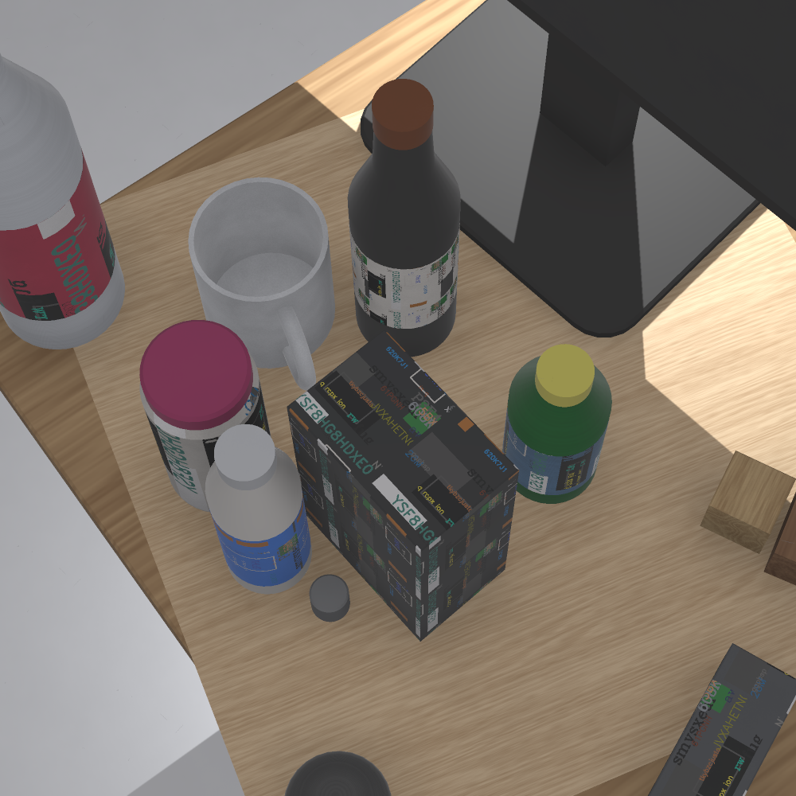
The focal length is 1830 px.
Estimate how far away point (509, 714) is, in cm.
100.3
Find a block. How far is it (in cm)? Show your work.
Position in the image: (747, 502)
Edge pixels: (730, 539), (765, 464)
Size in pixels = sqrt((765 - 730)**2 + (539 - 464)**2) = 83 px
Actual size ~ 4.8 cm
Distance from the camera = focal length * actual size / size in pixels = 1830 * 4.8 / 83 = 105.8 cm
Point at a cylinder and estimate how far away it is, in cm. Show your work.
Position in the image: (329, 598)
Edge pixels: (325, 574), (333, 621)
Size in pixels = sqrt((333 - 325)**2 + (621 - 574)**2) = 48 px
Actual size ~ 2.6 cm
Distance from the camera = focal length * actual size / size in pixels = 1830 * 2.6 / 48 = 99.1 cm
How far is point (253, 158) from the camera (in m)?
1.141
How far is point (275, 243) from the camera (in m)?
1.098
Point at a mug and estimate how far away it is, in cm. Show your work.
Position in the image: (266, 259)
Edge pixels: (252, 178), (271, 368)
Size in pixels = sqrt((271 - 252)**2 + (368 - 178)**2) = 191 px
Actual size ~ 11.6 cm
Distance from the camera = focal length * actual size / size in pixels = 1830 * 11.6 / 191 = 111.1 cm
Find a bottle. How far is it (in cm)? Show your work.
Position in the image: (404, 225)
Edge pixels: (349, 217), (459, 217)
Size in pixels = 459 - 349 = 110 px
Actual size ~ 5.8 cm
Distance from the camera = focal length * actual size / size in pixels = 1830 * 5.8 / 110 = 96.5 cm
